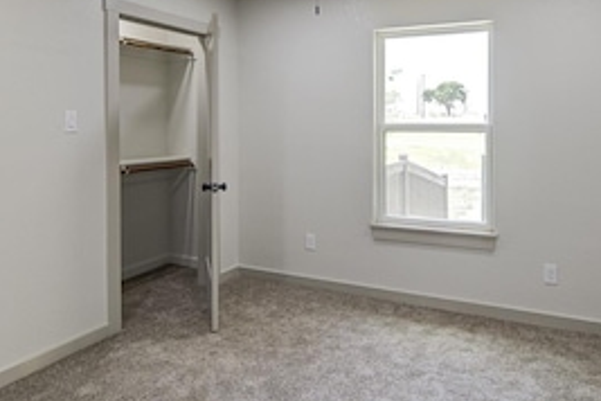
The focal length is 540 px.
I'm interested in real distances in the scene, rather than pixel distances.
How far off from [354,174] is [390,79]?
2.53 ft

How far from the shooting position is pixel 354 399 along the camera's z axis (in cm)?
275

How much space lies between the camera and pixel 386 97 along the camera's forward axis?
400cm

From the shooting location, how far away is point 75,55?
3.05m

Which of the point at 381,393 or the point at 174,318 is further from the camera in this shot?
the point at 174,318

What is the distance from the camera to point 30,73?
2.83 metres

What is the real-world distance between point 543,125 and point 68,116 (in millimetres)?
2917

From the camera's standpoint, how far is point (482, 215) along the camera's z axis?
3.75 metres

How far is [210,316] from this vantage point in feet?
12.3

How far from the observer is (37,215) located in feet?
9.76

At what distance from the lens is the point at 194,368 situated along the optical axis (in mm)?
3076

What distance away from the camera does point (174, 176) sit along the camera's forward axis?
507 cm

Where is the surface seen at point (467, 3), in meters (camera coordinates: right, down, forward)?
(1.16, -1.38, 3.54)

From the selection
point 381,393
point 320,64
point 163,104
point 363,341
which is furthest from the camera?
point 163,104

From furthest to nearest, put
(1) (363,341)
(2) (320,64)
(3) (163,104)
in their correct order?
(3) (163,104) → (2) (320,64) → (1) (363,341)

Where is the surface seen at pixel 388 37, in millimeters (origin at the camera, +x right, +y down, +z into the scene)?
(671, -1253, 3906)

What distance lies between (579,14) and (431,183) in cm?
150

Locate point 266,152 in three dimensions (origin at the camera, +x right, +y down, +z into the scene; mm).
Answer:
(-270, -435, 4476)

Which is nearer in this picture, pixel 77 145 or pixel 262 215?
pixel 77 145

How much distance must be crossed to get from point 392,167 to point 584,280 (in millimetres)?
1462

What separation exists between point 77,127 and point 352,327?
2.09 metres

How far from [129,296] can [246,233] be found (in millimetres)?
1029

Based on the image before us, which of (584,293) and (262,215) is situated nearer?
(584,293)
